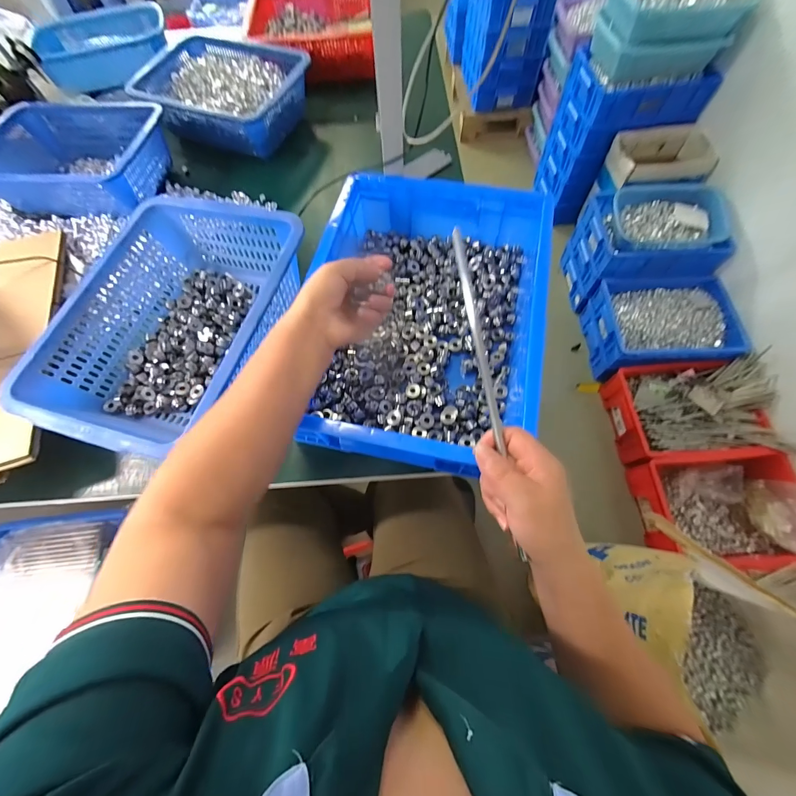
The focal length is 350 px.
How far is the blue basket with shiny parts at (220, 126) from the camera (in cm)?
71.7
